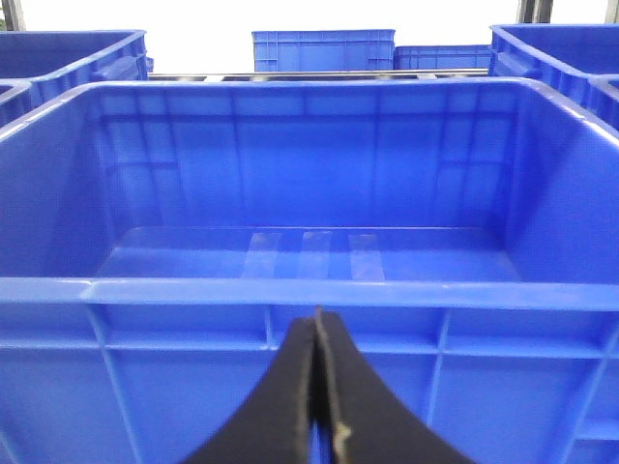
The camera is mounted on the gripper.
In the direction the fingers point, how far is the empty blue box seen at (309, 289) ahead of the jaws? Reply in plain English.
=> 2.6 in ahead.
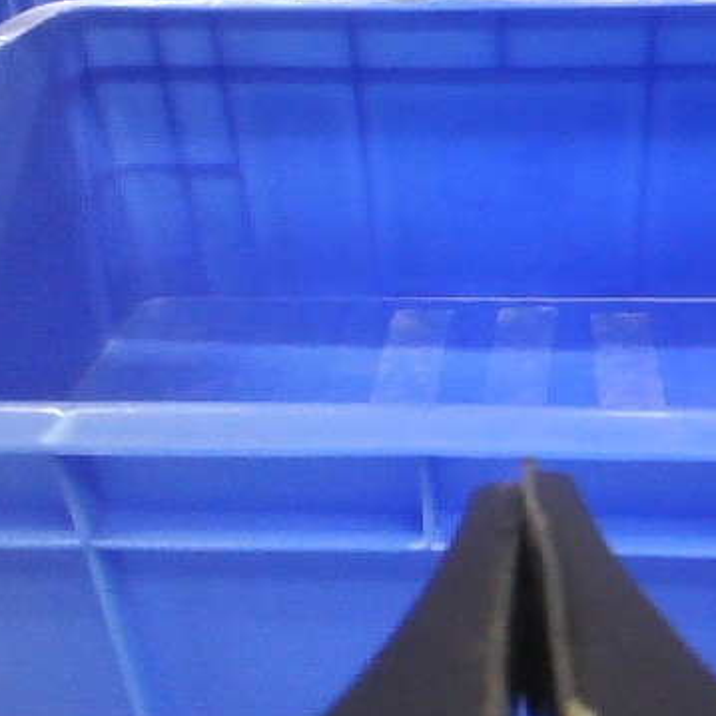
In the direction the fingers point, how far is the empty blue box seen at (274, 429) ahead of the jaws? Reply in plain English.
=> 2.6 in ahead.
